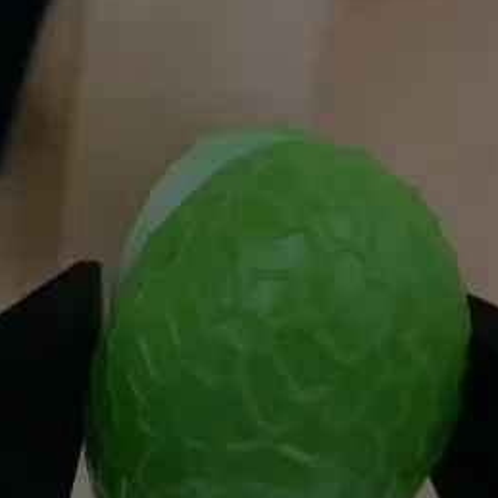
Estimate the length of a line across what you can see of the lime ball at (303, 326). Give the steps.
Real size ~ 4.7 cm
Opposite edges: (104, 326), (470, 326)
Size in the image = 470 - 104 = 366 px
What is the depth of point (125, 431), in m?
0.078
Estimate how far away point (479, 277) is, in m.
0.157
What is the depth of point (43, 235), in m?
0.123
